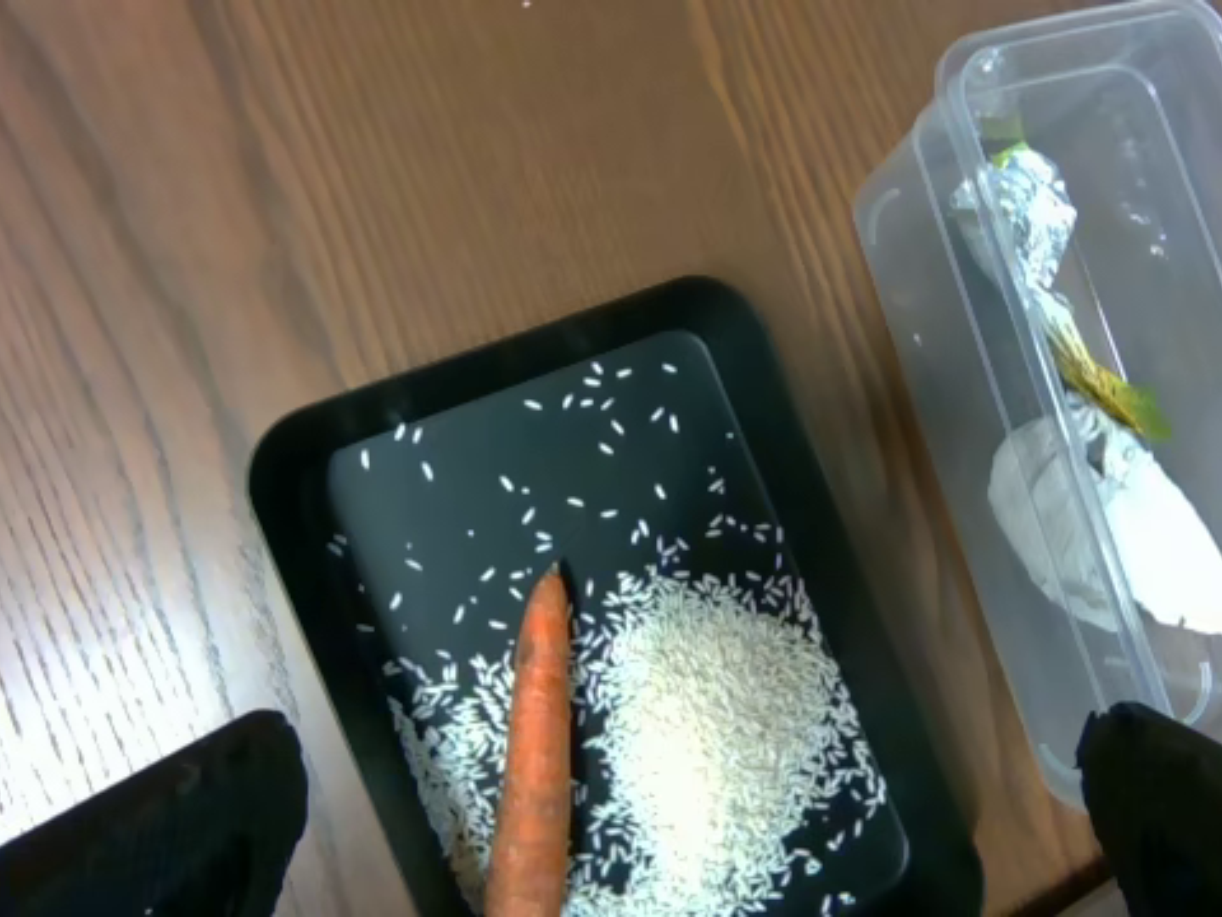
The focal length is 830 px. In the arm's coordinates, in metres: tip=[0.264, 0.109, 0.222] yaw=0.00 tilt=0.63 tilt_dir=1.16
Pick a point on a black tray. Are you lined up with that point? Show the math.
Black tray: pixel (436, 513)
Going straight down, the gripper lands at: (516, 617)
Gap right in the image ~ -0.031 m
Gap up in the image ~ 0.038 m
Image right, in the arm's axes = (cos(yaw), sin(yaw)) = (cos(0.00), sin(0.00)) = (1.000, 0.000)
Image up, in the arm's axes = (-sin(yaw), cos(yaw)) = (0.000, 1.000)
Move = gap right * image right + gap up * image up = -0.031 * (1.000, 0.000) + 0.038 * (0.000, 1.000) = (-0.031, 0.038) m
New position = tip + move = (0.264, 0.109) + (-0.031, 0.038) = (0.233, 0.147) m
Length of the move = sqrt((-0.031)**2 + 0.038**2) = 0.049 m
Lined up (within 0.02 m)? 0.049 >= 0.02, so no
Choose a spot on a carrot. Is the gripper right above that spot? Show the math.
Carrot: pixel (533, 826)
Going straight down, the gripper lands at: (516, 617)
Gap right in the image ~ 0.006 m
Gap up in the image ~ -0.071 m
Image right, in the arm's axes = (cos(yaw), sin(yaw)) = (cos(0.00), sin(0.00)) = (1.000, 0.000)
Image up, in the arm's axes = (-sin(yaw), cos(yaw)) = (0.000, 1.000)
Move = gap right * image right + gap up * image up = 0.006 * (1.000, 0.000) + (-0.071) * (0.000, 1.000) = (0.006, -0.071) m
New position = tip + move = (0.264, 0.109) + (0.006, -0.071) = (0.270, 0.038) m
Length of the move = sqrt(0.006**2 + (-0.071)**2) = 0.071 m
Lined up (within 0.02 m)? 0.071 >= 0.02, so no
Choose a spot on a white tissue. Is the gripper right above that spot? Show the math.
White tissue: pixel (1187, 587)
Going straight down, the gripper lands at: (516, 617)
Gap right in the image ~ 0.271 m
Gap up in the image ~ 0.011 m
Image right, in the arm's axes = (cos(yaw), sin(yaw)) = (cos(0.00), sin(0.00)) = (1.000, 0.000)
Image up, in the arm's axes = (-sin(yaw), cos(yaw)) = (0.000, 1.000)
Move = gap right * image right + gap up * image up = 0.271 * (1.000, 0.000) + 0.011 * (0.000, 1.000) = (0.271, 0.011) m
New position = tip + move = (0.264, 0.109) + (0.271, 0.011) = (0.535, 0.120) m
Length of the move = sqrt(0.271**2 + 0.011**2) = 0.271 m
Lined up (within 0.02 m)? 0.271 >= 0.02, so no
